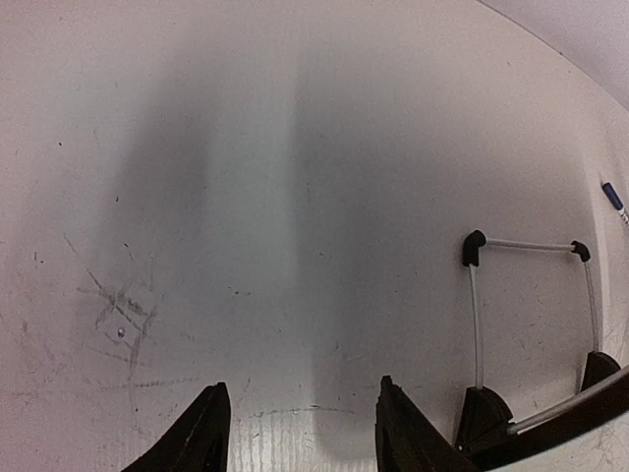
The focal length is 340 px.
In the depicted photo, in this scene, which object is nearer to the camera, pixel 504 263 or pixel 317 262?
pixel 317 262

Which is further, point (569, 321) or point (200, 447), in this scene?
point (569, 321)

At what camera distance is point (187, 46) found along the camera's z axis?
185 millimetres

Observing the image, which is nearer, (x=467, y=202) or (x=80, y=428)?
(x=80, y=428)

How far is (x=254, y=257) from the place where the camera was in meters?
0.167

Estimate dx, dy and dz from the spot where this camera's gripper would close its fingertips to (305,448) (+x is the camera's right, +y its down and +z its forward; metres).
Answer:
(-0.001, 0.062, 0.056)

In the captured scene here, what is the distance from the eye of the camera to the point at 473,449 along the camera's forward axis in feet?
0.496

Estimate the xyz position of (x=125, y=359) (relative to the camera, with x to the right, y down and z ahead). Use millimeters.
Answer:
(-88, 63, 138)

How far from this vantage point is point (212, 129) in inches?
6.95

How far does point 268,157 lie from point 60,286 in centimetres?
13.2

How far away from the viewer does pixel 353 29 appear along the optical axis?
0.225 m

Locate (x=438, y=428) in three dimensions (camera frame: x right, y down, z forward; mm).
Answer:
(82, 121, 170)

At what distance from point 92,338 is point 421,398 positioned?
18.2cm

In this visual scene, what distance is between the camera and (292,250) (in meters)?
0.173

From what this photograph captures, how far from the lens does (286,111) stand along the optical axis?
0.627 feet

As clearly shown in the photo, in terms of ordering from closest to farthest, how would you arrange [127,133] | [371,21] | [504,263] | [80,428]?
[80,428]
[127,133]
[504,263]
[371,21]

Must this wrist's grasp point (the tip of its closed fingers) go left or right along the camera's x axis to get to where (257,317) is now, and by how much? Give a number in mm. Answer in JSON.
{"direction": "left", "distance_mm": 24}

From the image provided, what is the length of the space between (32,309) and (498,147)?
334 mm

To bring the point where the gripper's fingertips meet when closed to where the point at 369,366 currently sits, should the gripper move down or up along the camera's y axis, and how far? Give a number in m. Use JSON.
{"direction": "down", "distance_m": 0.022}

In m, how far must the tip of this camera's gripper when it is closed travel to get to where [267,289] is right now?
0.077

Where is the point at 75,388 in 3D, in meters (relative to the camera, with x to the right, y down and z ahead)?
(-0.115, 0.079, 0.127)

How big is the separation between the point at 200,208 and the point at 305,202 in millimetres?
56

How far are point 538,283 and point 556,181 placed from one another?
0.110m

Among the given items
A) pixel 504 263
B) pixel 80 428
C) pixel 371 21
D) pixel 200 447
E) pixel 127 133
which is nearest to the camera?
pixel 200 447

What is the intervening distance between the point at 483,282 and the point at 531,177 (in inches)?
4.63

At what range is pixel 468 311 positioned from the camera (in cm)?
19.3

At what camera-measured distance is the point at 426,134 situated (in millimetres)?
216
